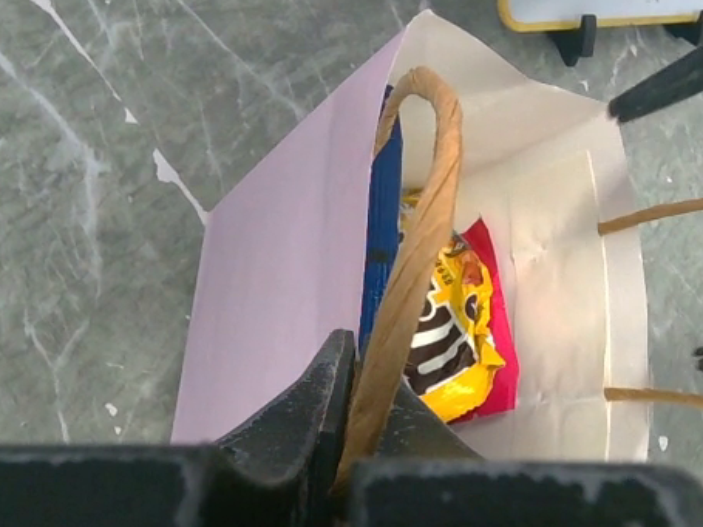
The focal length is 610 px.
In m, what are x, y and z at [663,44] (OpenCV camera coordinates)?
(0.286, -0.202, 0.539)

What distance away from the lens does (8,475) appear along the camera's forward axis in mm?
34

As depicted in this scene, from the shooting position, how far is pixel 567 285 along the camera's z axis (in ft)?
0.709

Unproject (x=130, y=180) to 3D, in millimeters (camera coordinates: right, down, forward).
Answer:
(-124, -47, 348)

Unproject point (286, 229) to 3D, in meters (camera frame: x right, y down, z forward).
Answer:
(-0.022, -0.011, 0.206)

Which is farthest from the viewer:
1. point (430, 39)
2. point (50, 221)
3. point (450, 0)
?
point (450, 0)

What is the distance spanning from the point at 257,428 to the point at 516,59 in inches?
17.77

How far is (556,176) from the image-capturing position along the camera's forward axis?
223mm

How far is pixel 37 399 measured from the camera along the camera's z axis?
0.999 ft

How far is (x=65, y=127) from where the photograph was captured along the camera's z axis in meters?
0.344

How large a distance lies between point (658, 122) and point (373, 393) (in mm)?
504

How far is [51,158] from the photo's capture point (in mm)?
337

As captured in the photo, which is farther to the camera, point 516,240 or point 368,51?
point 368,51

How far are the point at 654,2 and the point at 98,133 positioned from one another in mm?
448

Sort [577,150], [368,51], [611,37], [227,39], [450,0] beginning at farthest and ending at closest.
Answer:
[611,37] > [450,0] > [368,51] > [227,39] > [577,150]

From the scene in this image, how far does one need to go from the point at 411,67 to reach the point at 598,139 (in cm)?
7.9

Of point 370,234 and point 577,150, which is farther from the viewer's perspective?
point 577,150

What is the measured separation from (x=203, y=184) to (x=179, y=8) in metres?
0.118

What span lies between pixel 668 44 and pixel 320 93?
352 mm

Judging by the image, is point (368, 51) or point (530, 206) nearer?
point (530, 206)

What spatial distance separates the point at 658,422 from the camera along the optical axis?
42.6 centimetres

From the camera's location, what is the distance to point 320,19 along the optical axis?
420mm

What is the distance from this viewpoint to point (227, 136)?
374 millimetres
